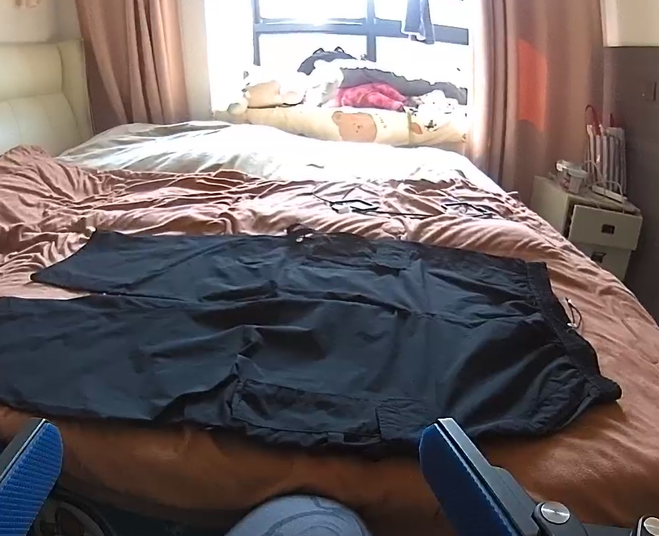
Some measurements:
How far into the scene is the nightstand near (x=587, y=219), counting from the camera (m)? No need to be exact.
1.58 metres.
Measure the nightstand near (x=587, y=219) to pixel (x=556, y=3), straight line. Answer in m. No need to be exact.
1.03 metres.
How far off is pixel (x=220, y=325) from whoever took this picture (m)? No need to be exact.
0.44 metres.
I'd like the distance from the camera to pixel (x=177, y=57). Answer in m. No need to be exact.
1.59 metres.
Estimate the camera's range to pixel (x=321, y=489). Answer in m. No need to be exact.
0.29 metres.
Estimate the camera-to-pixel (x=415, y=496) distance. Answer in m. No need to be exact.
0.29 metres.
